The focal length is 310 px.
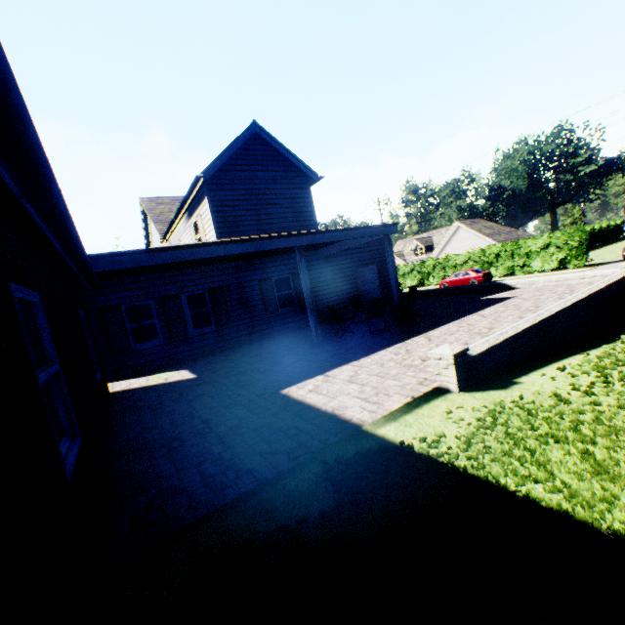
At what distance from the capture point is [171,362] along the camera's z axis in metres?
11.9

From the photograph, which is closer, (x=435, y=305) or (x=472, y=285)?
(x=435, y=305)

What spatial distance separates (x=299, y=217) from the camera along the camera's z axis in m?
15.2

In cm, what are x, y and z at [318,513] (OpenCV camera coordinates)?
(6, 177, 275)

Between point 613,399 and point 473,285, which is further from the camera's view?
point 473,285

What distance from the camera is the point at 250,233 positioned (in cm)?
1380

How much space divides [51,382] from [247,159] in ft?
42.8

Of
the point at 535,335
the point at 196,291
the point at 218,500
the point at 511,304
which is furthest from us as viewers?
the point at 196,291

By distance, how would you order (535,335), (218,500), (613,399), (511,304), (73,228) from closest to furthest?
(218,500)
(73,228)
(613,399)
(535,335)
(511,304)

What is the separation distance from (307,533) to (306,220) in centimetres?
1427

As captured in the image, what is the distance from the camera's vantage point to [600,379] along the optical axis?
4.40 meters

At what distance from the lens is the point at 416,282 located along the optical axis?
40.1 meters

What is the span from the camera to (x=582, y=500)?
2.40 metres

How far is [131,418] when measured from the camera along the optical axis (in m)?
6.40

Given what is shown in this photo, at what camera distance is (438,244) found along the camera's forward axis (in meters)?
46.7

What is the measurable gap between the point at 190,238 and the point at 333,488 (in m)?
15.9

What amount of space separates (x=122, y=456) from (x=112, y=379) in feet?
24.6

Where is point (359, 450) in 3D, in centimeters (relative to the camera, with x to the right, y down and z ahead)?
(52, 152, 343)

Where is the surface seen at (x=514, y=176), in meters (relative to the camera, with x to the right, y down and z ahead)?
(49.04, -33.13, 76.00)

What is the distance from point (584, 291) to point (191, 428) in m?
9.72

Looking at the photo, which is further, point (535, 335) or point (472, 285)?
point (472, 285)

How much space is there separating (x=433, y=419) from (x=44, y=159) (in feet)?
15.3

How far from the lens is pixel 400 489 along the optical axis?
2805 mm
